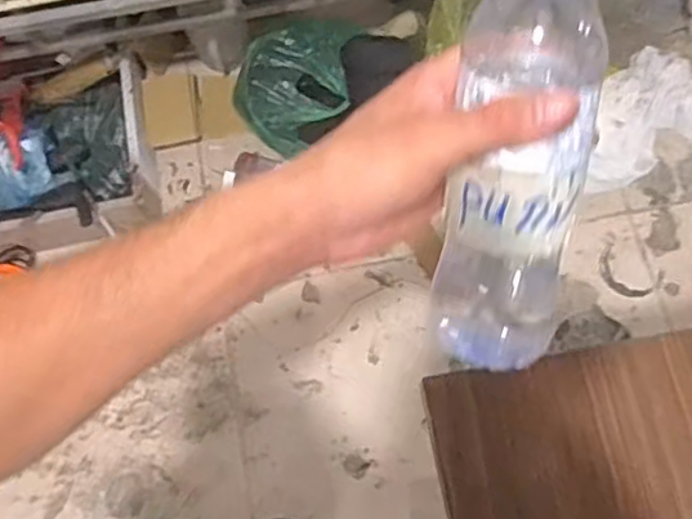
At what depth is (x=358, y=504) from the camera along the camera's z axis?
4.497 feet

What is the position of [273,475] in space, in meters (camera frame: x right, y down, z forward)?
(-0.129, 0.374, 1.387)

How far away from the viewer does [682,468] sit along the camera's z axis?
0.573m

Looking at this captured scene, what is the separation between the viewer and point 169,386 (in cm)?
141.8

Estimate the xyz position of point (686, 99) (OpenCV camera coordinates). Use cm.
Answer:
(68.1, -32.3, 150.6)

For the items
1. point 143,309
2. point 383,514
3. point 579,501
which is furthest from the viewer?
point 383,514

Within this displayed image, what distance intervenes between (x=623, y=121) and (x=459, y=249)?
1261mm

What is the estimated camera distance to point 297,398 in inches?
55.76

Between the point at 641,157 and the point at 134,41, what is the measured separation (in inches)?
40.07

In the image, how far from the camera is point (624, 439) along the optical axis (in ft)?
1.901

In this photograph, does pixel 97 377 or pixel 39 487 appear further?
pixel 39 487

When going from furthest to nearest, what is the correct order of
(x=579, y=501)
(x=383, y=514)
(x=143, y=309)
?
(x=383, y=514) > (x=579, y=501) > (x=143, y=309)

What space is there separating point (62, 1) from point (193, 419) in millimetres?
756

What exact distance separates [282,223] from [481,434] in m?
0.320

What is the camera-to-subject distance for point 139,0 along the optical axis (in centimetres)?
115.6

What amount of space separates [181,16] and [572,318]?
93.0 cm

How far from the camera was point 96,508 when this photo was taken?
1.356 meters

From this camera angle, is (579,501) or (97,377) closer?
(97,377)

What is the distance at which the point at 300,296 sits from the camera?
4.785 ft

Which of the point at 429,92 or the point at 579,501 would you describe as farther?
the point at 579,501

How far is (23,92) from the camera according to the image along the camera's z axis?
4.695 feet

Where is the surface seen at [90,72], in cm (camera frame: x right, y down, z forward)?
(-50.4, -36.9, 145.0)

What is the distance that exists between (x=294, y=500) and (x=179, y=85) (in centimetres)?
81.7
